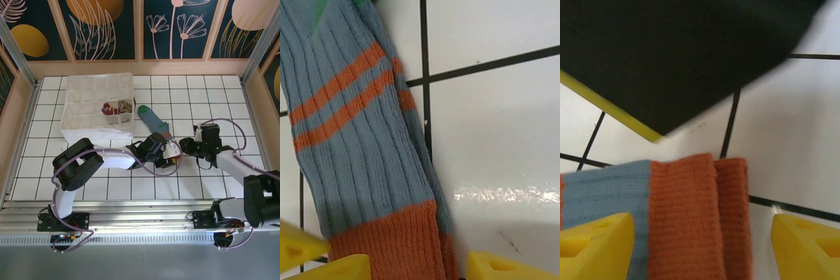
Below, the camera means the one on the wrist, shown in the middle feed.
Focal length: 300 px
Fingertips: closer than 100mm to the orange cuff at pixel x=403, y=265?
yes
